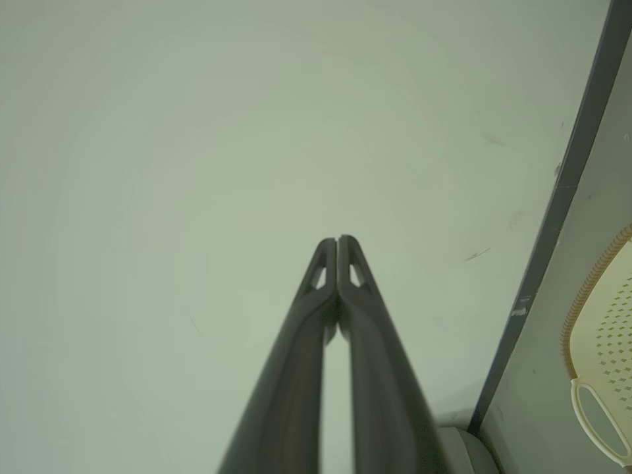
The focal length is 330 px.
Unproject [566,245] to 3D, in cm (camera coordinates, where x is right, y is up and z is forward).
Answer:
(49.2, -1.6, 62.9)

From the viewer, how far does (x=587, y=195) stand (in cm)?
56.3

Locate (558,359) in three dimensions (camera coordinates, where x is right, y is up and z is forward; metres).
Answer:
(0.520, -0.262, 0.685)

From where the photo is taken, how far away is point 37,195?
0.516m

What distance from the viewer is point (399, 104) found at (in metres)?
0.486

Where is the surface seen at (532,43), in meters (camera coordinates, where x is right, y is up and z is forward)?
(0.306, 0.272, 0.446)

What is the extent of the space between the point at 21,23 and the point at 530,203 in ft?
2.681

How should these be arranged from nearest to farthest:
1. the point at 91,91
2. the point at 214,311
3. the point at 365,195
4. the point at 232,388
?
the point at 91,91
the point at 365,195
the point at 214,311
the point at 232,388

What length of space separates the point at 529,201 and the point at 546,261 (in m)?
0.170

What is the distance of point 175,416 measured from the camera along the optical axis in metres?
0.935

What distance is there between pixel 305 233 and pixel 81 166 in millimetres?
368

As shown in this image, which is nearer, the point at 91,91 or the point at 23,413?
the point at 91,91

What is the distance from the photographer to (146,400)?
2.870 feet

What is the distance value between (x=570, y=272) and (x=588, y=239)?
0.085 meters

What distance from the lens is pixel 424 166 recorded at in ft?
1.801

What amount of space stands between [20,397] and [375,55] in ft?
3.719

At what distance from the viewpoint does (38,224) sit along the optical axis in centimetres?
54.5

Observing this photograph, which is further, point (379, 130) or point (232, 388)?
point (232, 388)

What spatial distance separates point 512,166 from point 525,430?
71.8 cm

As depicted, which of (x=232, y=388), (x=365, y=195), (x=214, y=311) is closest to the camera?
(x=365, y=195)

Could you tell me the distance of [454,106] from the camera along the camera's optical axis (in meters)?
0.493

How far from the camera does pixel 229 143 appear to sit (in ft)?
1.644

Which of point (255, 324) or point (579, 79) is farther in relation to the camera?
point (255, 324)
